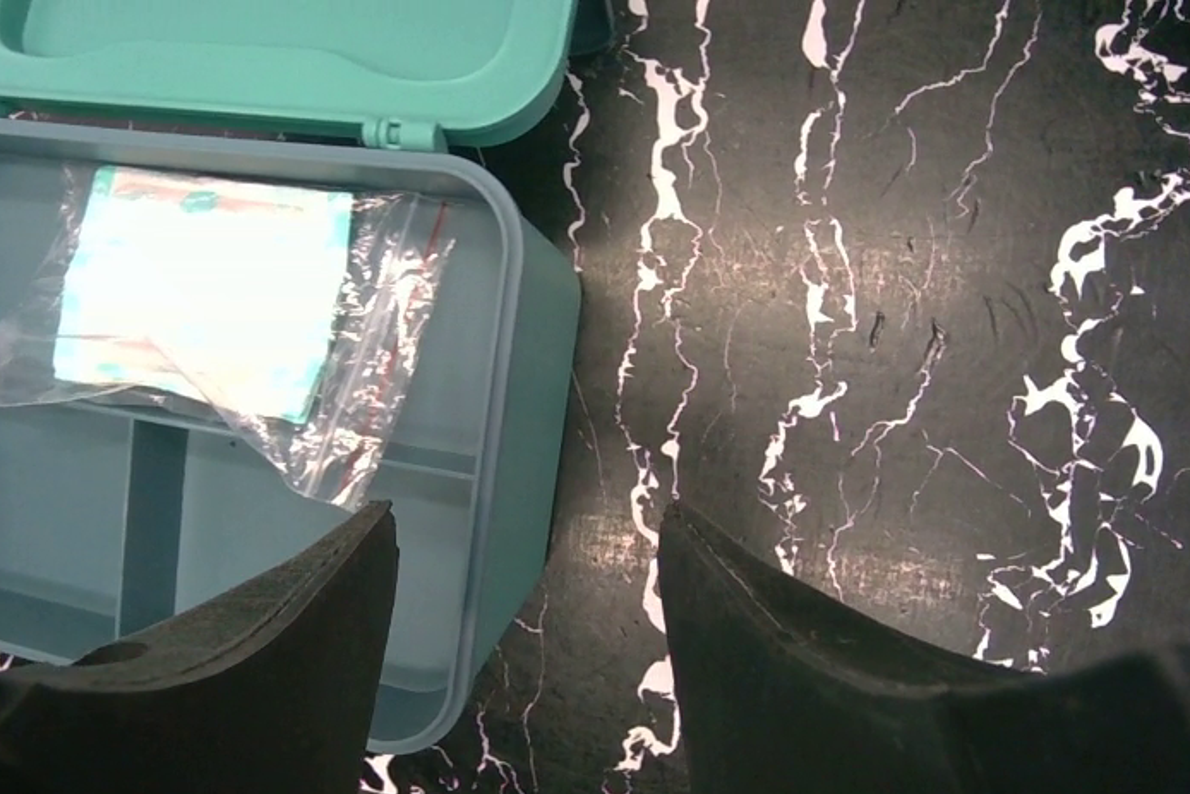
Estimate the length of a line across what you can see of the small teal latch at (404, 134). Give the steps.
Real size ≈ 2.1 cm
Edge pixels: (362, 131), (444, 138)
Size in the image = √((444 − 362)² + (138 − 131)²) = 82 px
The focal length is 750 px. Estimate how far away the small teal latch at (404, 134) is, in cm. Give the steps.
Depth = focal length × real size ÷ size in the image = 750 × 2.1 ÷ 82 = 19.2 cm
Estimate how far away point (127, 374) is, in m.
0.219
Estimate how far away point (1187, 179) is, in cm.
25.7
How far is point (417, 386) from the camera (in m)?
0.215
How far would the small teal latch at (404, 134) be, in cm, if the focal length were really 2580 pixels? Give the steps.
Depth = focal length × real size ÷ size in the image = 2580 × 2.1 ÷ 82 = 66.1 cm
